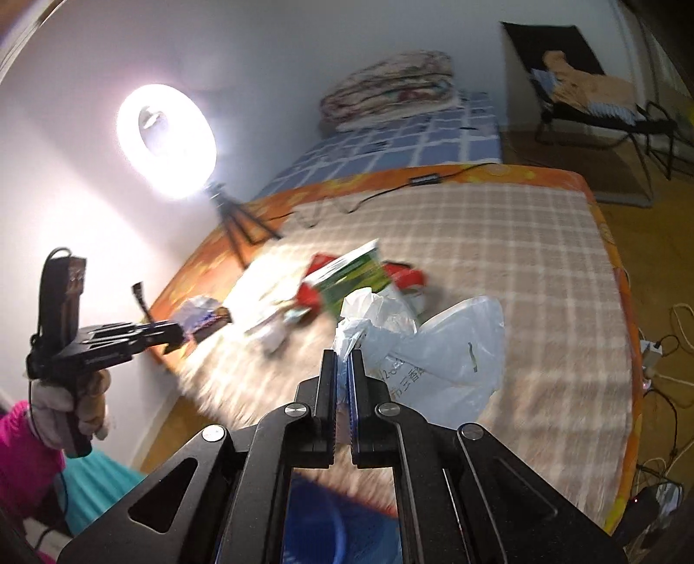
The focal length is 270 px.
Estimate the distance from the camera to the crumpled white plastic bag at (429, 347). The estimated depth of the crumpled white plastic bag at (429, 347) from the camera is 0.137m.
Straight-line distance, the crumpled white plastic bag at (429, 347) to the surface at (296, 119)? distance from the crumpled white plastic bag at (429, 347) to the surface at (296, 119) is roughly 1.522m
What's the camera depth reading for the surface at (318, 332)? From where the picture was taken, the surface at (318, 332) is about 0.356m away.
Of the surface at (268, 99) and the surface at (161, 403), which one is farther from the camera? Given the surface at (161, 403) and the surface at (268, 99), the farther one from the lens is the surface at (268, 99).
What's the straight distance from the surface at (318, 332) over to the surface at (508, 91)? The distance from the surface at (318, 332) to the surface at (508, 91) is 1.788m.
